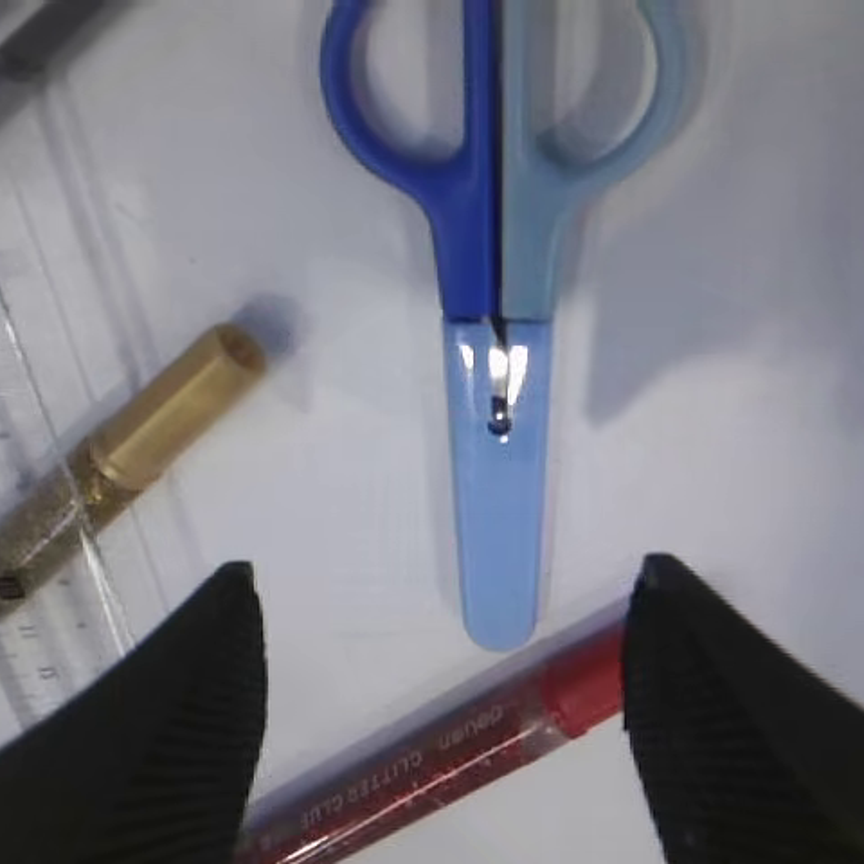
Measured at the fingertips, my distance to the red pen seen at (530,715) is 6.5 cm.
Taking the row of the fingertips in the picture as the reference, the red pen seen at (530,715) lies below it.
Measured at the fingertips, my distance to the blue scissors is 5.9 cm.
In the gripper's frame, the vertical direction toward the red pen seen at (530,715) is down.
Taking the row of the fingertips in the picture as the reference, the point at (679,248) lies above it.
